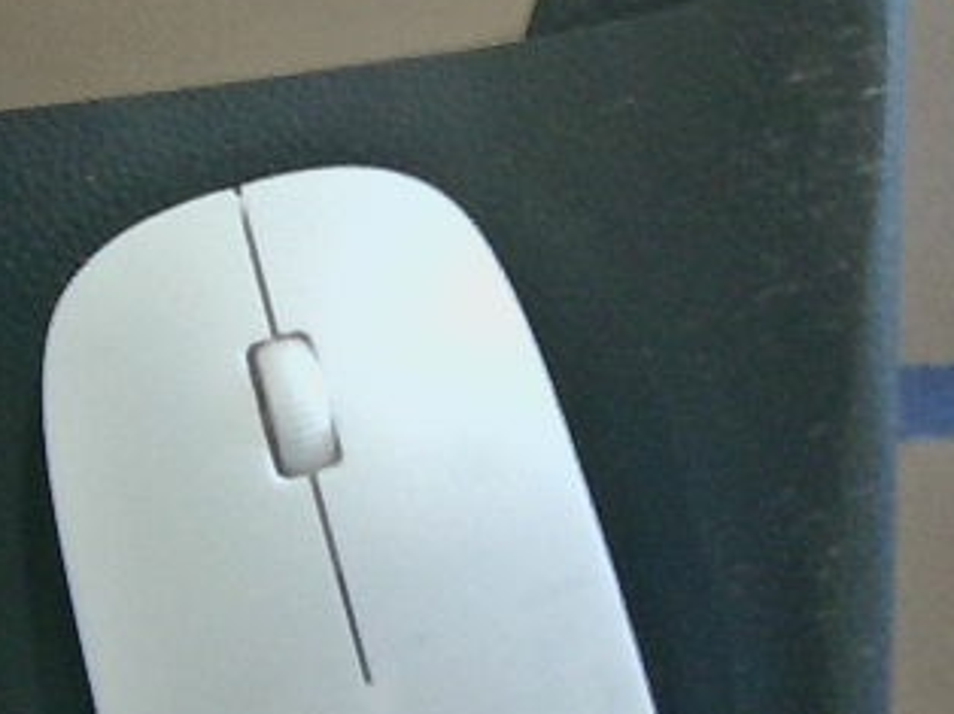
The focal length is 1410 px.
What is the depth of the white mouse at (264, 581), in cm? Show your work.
True span ~ 5.9 cm
Edges: (80, 628), (587, 501)
Span in the image = sqrt((587 - 80)**2 + (628 - 501)**2) = 523 px
Distance from the camera = focal length * true span / span in the image = 1410 * 5.9 / 523 = 15.9 cm
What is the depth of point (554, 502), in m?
0.160
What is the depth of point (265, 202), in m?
0.166
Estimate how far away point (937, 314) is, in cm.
18.6
